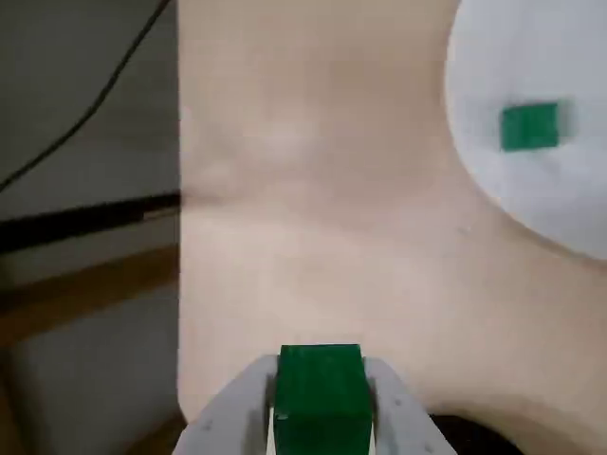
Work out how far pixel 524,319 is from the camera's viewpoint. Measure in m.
0.176
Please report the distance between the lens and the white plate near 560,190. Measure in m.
0.152
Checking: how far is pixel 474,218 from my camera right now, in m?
0.176
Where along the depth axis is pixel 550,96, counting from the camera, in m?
0.147
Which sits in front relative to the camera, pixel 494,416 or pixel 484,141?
pixel 484,141
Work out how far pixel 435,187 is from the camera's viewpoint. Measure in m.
0.182
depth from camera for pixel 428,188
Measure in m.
0.185
